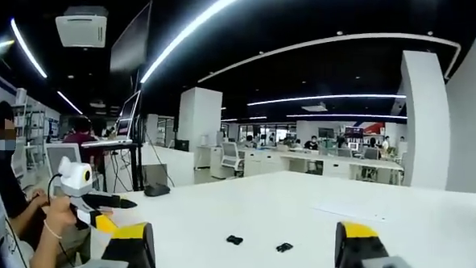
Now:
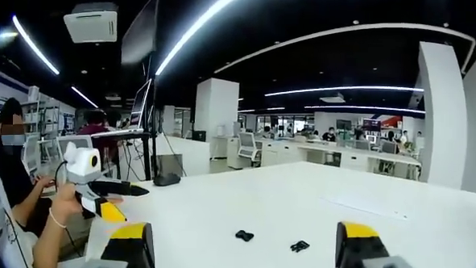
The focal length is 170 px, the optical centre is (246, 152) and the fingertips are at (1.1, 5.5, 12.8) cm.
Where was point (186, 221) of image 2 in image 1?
[179, 229]
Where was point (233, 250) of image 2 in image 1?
[224, 254]
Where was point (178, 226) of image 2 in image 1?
[172, 234]
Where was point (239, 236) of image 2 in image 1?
[230, 240]
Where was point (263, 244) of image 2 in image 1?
[252, 247]
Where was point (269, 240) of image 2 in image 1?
[257, 244]
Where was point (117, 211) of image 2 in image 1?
[110, 222]
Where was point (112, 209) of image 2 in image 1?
[106, 221]
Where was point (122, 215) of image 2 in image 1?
[115, 227]
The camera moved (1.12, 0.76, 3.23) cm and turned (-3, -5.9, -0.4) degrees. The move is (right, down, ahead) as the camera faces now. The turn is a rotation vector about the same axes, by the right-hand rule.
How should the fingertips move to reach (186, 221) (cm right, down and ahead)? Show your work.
In image 1: (179, 229)
Lens distortion: too large to triangulate
Depth: about 32.5 cm
Right of the camera: about -12.8 cm
Down from the camera: about 14.7 cm
Offset = (right, down, depth) - fingertips = (-12.8, 14.7, 32.5) - (1.1, 5.5, 12.8) = (-13.9, 9.2, 19.7) cm
Between the fingers? no
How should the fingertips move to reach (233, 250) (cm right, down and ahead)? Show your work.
In image 1: (224, 254)
Lens distortion: too large to triangulate
Depth: about 24.6 cm
Right of the camera: about -2.0 cm
Down from the camera: about 16.2 cm
Offset = (right, down, depth) - fingertips = (-2.0, 16.2, 24.6) - (1.1, 5.5, 12.8) = (-3.1, 10.7, 11.8) cm
Between the fingers? no
